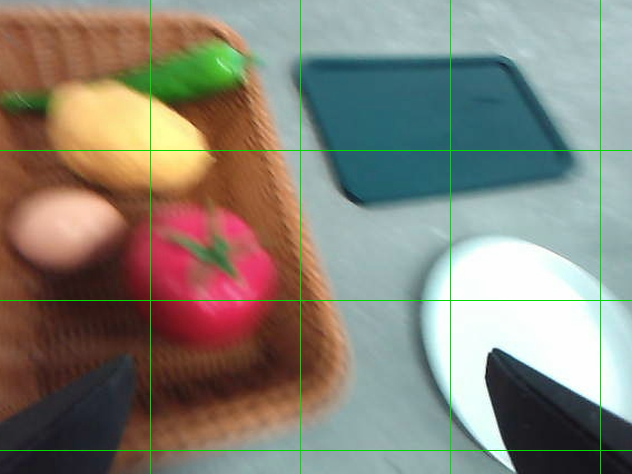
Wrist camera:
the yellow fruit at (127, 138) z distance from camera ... 31.0 centimetres
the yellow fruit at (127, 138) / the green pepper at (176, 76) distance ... 7.4 centimetres
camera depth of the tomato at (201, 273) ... 26.8 centimetres
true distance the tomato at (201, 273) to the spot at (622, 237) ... 42.1 centimetres
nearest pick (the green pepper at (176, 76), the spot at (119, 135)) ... the spot at (119, 135)
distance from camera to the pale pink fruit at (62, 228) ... 29.2 centimetres
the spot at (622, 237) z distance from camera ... 49.2 centimetres
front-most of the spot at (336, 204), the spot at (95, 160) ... the spot at (95, 160)
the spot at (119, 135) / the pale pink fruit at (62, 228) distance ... 6.5 centimetres
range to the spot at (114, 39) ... 36.7 centimetres
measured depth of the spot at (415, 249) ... 41.5 centimetres
